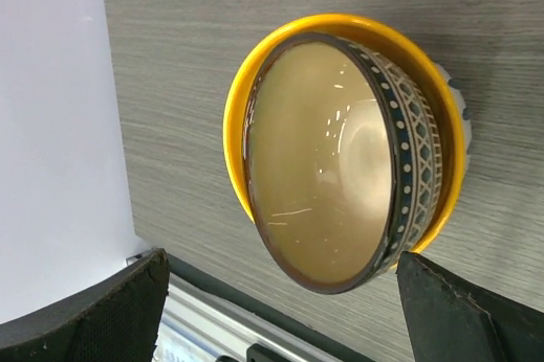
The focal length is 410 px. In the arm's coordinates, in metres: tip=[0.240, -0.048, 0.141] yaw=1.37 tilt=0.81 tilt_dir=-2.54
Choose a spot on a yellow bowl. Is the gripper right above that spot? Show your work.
Yellow bowl: at (366, 31)
Going straight down, the gripper lands at: (418, 182)
Error right in the picture: about -0.005 m
Error up in the picture: about 0.080 m
Picture right, in the arm's axes = (cos(yaw), sin(yaw)) = (cos(1.37), sin(1.37)) = (0.199, 0.980)
Picture up, in the arm's axes = (-sin(yaw), cos(yaw)) = (-0.980, 0.199)
Move = error right * picture right + error up * picture up = -0.005 * (0.199, 0.980) + 0.080 * (-0.980, 0.199) = (-0.079, 0.011) m
Goal = tip + move = (0.240, -0.048) + (-0.079, 0.011) = (0.161, -0.037) m
Length of the move = sqrt((-0.079)^2 + 0.011^2) = 0.080 m
Lined up (within 0.02 m)? 0.080 >= 0.02, so no
